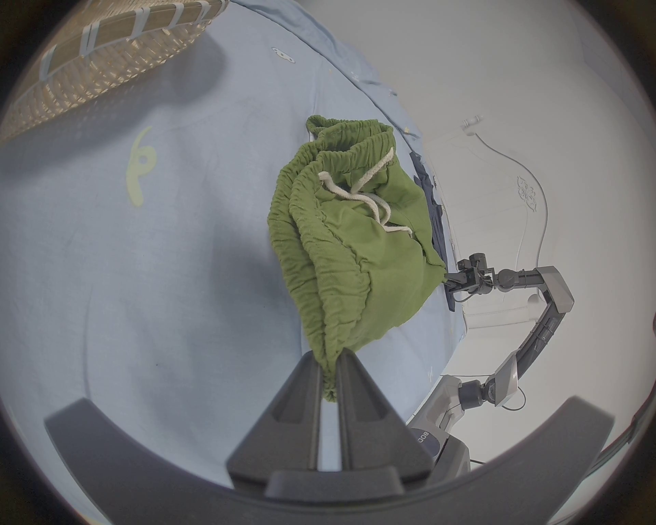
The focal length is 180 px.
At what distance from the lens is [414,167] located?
26.57 inches

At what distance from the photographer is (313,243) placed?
0.320ft

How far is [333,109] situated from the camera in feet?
0.84

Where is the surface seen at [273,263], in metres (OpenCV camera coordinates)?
(-0.040, 0.000, 0.125)

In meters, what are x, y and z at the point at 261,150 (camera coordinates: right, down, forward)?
(-0.059, -0.099, 0.134)

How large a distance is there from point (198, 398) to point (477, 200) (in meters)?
1.32

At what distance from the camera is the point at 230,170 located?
11.2 centimetres

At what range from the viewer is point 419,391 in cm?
26.4

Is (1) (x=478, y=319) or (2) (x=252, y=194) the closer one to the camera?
(2) (x=252, y=194)

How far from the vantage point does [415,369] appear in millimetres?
262

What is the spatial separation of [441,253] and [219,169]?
2.227 feet

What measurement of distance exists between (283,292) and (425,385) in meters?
0.37

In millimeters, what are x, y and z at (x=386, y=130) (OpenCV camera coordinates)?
(52, -119, 132)

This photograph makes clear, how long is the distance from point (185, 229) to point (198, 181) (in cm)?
3.5

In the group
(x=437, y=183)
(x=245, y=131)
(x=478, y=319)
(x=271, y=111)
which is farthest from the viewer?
(x=437, y=183)

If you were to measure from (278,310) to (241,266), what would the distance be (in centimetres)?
3.9

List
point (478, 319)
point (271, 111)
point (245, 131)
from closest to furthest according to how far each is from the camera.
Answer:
point (245, 131)
point (271, 111)
point (478, 319)

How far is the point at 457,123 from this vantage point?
0.94 metres

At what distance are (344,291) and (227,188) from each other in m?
0.10

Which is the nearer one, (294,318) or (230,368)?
(230,368)

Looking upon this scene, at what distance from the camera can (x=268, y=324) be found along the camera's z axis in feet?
0.37

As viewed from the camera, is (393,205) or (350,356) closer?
(350,356)

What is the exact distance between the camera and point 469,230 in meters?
0.86
